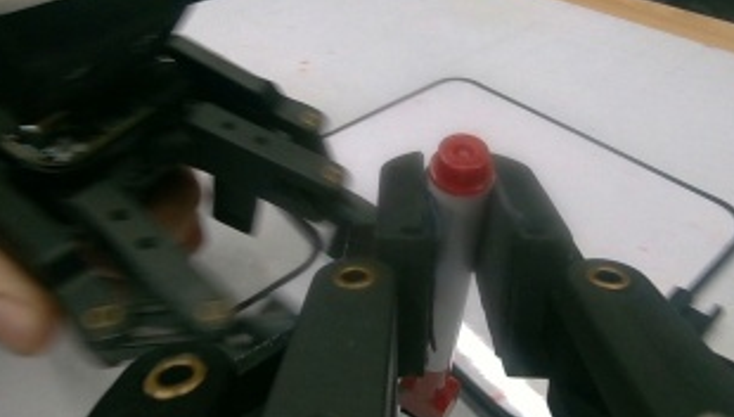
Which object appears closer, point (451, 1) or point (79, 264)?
point (79, 264)

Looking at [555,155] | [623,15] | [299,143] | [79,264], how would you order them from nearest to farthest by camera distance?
[79,264], [299,143], [555,155], [623,15]

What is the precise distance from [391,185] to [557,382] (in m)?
0.041

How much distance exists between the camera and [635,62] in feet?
1.135

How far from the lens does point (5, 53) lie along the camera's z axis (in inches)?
4.54

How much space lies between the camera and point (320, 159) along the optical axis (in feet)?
0.514

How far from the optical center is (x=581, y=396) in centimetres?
6.5

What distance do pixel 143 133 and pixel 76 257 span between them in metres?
0.039

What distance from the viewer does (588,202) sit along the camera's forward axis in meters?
0.245

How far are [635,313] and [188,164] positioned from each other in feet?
0.432

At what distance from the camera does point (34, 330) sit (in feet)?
0.416

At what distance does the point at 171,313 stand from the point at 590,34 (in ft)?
1.243

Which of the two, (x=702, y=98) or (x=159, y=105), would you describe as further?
(x=702, y=98)

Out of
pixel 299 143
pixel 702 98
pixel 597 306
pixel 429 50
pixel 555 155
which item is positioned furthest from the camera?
pixel 429 50

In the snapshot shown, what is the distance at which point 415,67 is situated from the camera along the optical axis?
37.2 cm

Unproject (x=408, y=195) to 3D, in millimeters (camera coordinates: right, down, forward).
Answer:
(7, -2, 88)

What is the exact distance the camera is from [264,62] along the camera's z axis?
40.1 centimetres

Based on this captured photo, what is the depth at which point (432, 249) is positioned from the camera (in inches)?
3.04

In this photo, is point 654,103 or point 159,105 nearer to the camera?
point 159,105

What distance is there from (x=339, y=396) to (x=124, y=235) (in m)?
0.090

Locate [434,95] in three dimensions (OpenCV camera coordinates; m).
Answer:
(0.045, -0.074, 0.334)

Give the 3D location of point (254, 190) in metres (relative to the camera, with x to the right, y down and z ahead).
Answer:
(-0.034, -0.006, 0.162)
